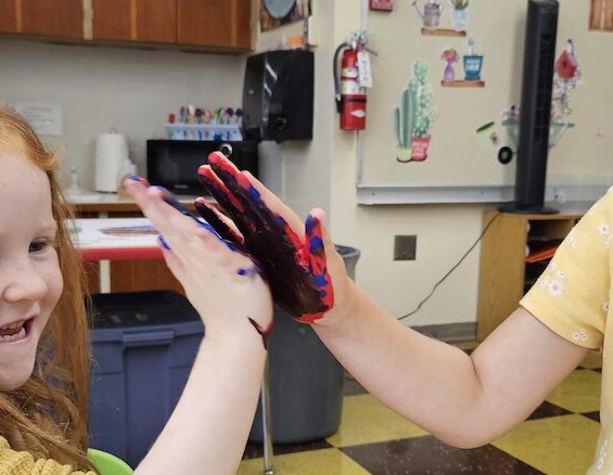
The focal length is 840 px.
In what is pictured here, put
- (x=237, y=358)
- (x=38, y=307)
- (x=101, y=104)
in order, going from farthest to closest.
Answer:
(x=101, y=104)
(x=38, y=307)
(x=237, y=358)

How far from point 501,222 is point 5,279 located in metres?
3.34

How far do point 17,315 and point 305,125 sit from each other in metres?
3.07

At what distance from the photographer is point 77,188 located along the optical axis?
434cm

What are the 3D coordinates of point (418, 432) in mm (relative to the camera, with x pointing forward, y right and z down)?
(2872, 387, 674)

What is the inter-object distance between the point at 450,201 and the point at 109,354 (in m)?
2.01

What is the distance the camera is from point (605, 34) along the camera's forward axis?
398cm

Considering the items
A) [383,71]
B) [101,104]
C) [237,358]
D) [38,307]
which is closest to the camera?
[237,358]

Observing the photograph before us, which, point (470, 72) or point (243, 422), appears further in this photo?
point (470, 72)

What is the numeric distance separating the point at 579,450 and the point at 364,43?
1.83 meters

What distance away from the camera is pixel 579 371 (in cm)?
369

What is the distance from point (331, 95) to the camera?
359 centimetres

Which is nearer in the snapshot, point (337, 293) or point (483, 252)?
point (337, 293)

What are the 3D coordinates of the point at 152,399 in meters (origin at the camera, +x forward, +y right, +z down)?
(2.40, -0.44, 0.46)

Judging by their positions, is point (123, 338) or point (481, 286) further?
point (481, 286)

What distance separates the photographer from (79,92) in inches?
175

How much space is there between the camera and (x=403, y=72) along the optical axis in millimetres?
3661

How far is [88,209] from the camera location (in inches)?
153

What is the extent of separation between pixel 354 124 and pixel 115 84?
1.61 meters

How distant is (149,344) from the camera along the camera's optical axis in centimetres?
235

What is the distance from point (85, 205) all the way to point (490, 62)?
6.37 feet

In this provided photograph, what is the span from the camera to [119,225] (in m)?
2.81

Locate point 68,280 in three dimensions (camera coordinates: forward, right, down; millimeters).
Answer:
(897, -251, 46)
